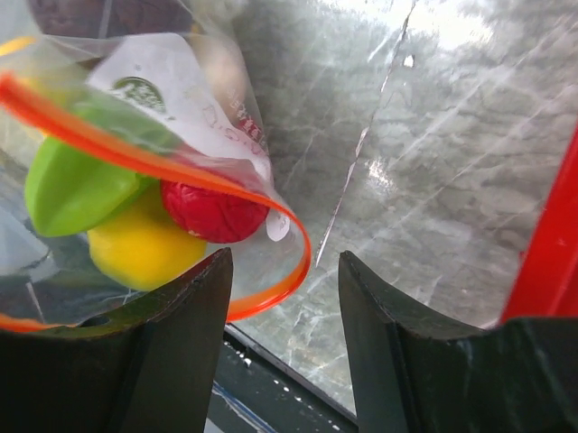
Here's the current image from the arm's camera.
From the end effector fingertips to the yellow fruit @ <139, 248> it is 105 millimeters.
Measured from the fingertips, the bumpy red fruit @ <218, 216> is 56 millimeters away.
